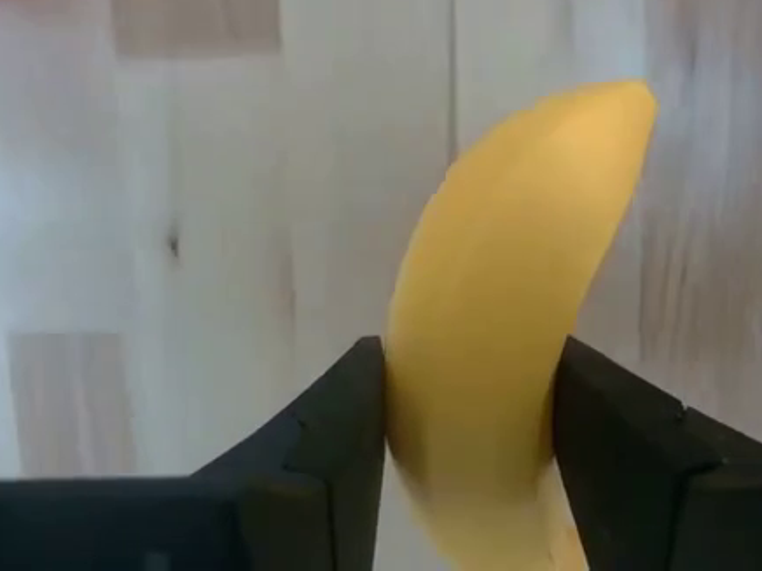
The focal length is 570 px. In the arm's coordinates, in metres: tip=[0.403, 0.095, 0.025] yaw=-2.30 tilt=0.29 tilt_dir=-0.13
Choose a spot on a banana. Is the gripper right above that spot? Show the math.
Banana: at (472, 344)
Going straight down, the gripper lands at: (466, 356)
Error right in the image: about 0.003 m
Error up in the image: about 0.008 m
Image right, in the arm's axes = (cos(yaw), sin(yaw)) = (cos(-2.30), sin(-2.30)) = (-0.666, -0.746)
Image up, in the arm's axes = (-sin(yaw), cos(yaw)) = (0.746, -0.666)
Move = error right * image right + error up * image up = 0.003 * (-0.666, -0.746) + 0.008 * (0.746, -0.666) = (0.004, -0.008) m
Target = tip + move = (0.403, 0.095) + (0.004, -0.008) = (0.407, 0.087) m
Distance to move = sqrt(0.004^2 + (-0.008)^2) = 0.009 m
Lined up (within 0.02 m)? 0.009 < 0.02, so yes
